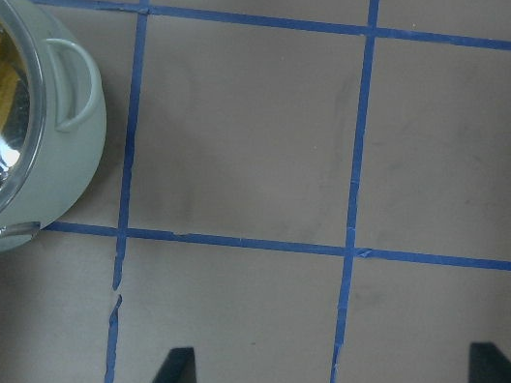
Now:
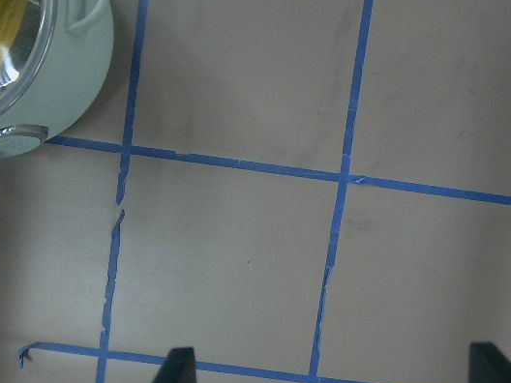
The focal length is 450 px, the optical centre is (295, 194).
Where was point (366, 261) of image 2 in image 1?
[376, 337]
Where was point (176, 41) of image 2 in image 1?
[171, 119]
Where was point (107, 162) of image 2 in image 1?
[103, 247]
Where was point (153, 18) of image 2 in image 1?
[146, 98]
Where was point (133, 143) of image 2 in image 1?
[129, 226]
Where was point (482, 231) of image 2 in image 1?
[495, 300]
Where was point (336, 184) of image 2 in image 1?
[341, 258]
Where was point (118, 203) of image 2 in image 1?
[115, 288]
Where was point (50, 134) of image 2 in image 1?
[43, 225]
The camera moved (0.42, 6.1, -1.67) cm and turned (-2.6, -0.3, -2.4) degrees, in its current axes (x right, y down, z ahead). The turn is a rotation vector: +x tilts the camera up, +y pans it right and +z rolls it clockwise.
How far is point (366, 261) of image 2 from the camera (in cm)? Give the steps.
Same point in image 1: (376, 337)
Lens distortion: small
With the camera's turn undone = (376, 337) rotated by (2.6, 0.3, 2.4) degrees = (372, 318)
Disparity in y = 318 - 261 = 57 px
Pixels from centre = 318 - 194 = 124 px
Depth = (focal length * move down - pixels from centre * move ahead) / disparity = (450 * 6.1 - 124 * (-1.67)) / 57 = (2745 - (-207.08)) / 57 = 2952.08 / 57 = 51.8 cm
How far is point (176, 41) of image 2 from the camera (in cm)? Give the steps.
Same point in image 1: (171, 119)
Lens distortion: small
With the camera's turn undone = (171, 119) rotated by (2.6, 0.3, 2.4) degrees = (176, 93)
Disparity in y = 93 - 41 = 52 px
Pixels from centre = 93 - 194 = -101 px
Depth = (focal length * move down - pixels from centre * move ahead) / disparity = (450 * 6.1 - (-101) * (-1.67)) / 52 = (2745 - 168.67) / 52 = 2576.33 / 52 = 49.5 cm
